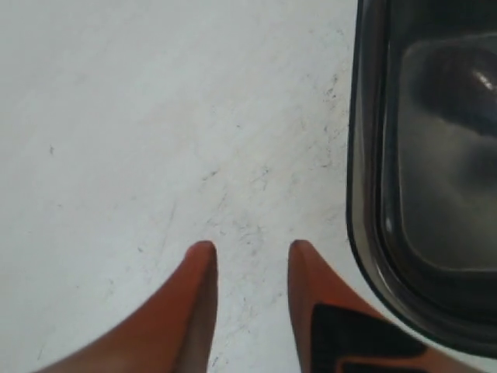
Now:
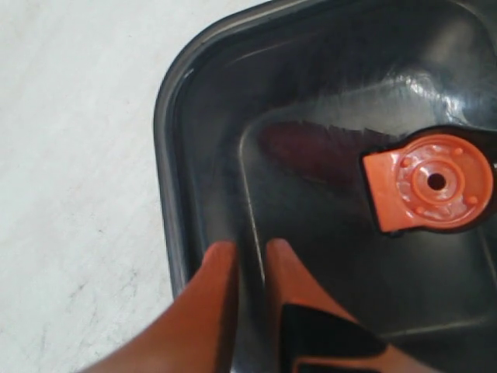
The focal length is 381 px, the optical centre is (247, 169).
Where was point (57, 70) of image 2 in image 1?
out of view
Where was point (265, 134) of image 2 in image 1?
[428, 57]
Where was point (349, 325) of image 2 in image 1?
on the gripper
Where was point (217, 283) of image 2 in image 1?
on the gripper
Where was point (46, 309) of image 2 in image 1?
[179, 187]
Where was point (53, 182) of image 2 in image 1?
[199, 74]
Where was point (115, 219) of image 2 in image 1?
[254, 118]
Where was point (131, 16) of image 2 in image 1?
out of view
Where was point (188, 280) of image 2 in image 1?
on the gripper
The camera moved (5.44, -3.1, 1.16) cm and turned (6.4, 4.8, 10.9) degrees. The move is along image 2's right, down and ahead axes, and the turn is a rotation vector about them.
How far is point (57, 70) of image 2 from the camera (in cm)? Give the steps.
In image 1: out of view, so can't triangulate
Depth by eye ≈ 23.3 cm
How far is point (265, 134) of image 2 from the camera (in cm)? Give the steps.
In image 1: (428, 57)
Lens distortion: small
Without the rotation = (428, 57) rotated by (-6.4, -4.8, -10.9) degrees = (367, 78)
Disparity in x = 367 - 265 = 102 px
Pixels from centre = 367 - 247 = 120 px
Depth = (focal length · move right - pixels from centre · move ahead) / disparity = (381 · 5.44 - 120 · 1.16) / 102 = (2072.64 - 139.2) / 102 = 1933.44 / 102 = 19.0 cm
